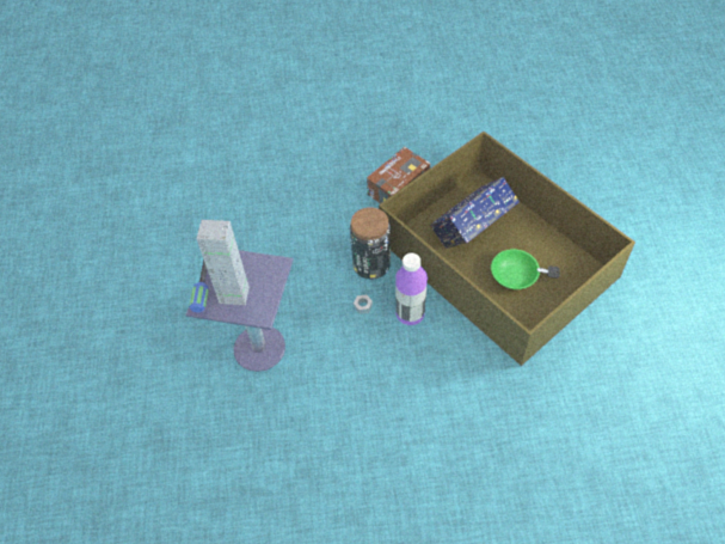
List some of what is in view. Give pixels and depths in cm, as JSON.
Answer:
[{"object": "box", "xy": [474, 213], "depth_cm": 153.7}, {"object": "bottle", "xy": [410, 291], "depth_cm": 141.2}]

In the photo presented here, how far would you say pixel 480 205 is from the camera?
5.065ft

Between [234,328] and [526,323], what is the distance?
0.570m

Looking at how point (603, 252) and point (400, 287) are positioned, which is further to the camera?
point (603, 252)

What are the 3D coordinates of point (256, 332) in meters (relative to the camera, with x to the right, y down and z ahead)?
(-0.194, 0.111, 1.424)

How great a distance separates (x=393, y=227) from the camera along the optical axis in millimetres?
1540

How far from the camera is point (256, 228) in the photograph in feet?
5.454

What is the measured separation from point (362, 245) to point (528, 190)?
0.400 m

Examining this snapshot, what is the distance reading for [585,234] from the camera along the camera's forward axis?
1560 millimetres

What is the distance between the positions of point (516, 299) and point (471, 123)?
1.624 ft

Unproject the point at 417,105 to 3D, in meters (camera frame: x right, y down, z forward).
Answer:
(0.132, -0.399, 1.855)

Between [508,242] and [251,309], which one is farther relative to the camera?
[508,242]

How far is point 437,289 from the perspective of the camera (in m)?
1.547

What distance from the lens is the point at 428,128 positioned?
1812 millimetres

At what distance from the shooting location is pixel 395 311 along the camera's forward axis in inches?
59.90

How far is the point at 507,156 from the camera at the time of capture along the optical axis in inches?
63.58

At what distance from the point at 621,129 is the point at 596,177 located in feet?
0.549
